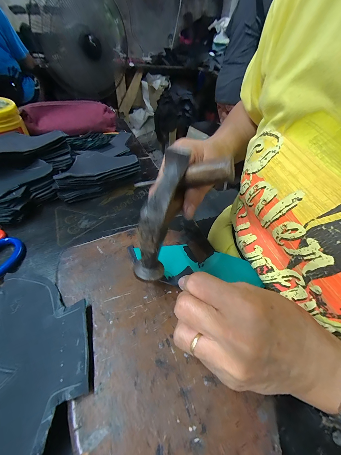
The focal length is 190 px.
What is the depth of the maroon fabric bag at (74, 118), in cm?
50.1
